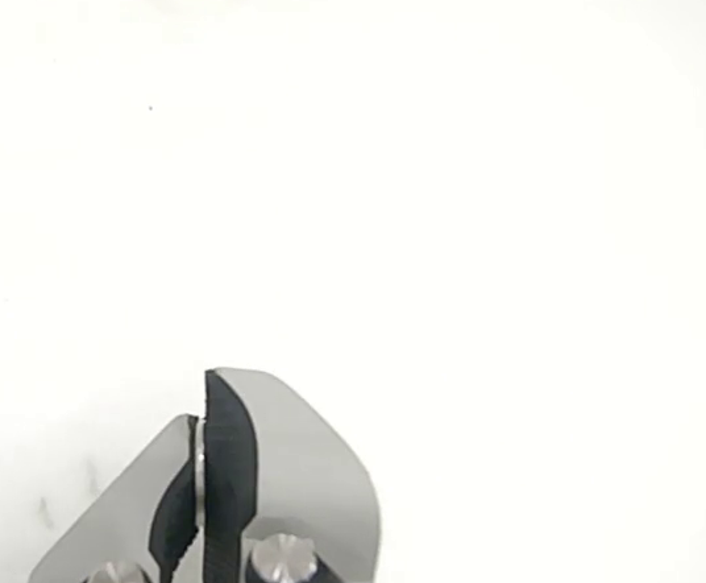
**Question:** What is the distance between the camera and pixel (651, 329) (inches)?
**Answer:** 8.9

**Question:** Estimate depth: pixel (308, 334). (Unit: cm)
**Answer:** 17.4

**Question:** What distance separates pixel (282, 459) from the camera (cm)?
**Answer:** 8.8

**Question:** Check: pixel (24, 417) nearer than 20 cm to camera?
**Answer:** yes

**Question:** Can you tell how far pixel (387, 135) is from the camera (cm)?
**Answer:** 21.4

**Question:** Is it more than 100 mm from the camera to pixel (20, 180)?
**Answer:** yes

